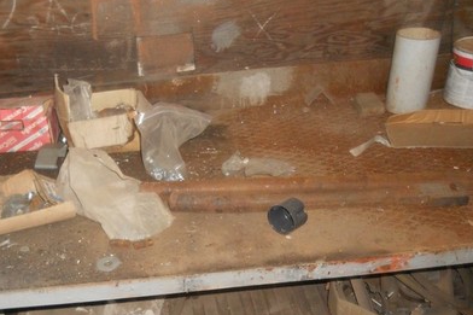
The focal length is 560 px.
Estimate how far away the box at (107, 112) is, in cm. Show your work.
Edges: (54, 88), (147, 103)
Real span ≈ 25.4 cm
Span in pixels = √((147 - 54)² + (103 - 88)²) = 94 px
Distance = focal length · real span / span in pixels = 560 · 25.4 / 94 = 151.3 cm
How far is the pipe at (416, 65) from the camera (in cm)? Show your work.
Edges: (420, 27), (406, 113)
Real span ≈ 24.3 cm
Span in pixels = √((420 - 406)² + (113 - 27)²) = 87 px
Distance = focal length · real span / span in pixels = 560 · 24.3 / 87 = 156.4 cm
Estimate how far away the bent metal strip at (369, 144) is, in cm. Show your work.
Edges: (349, 151), (388, 140)
Real span ≈ 10.2 cm
Span in pixels = √((388 - 349)² + (151 - 140)²) = 41 px
Distance = focal length · real span / span in pixels = 560 · 10.2 / 41 = 139.3 cm
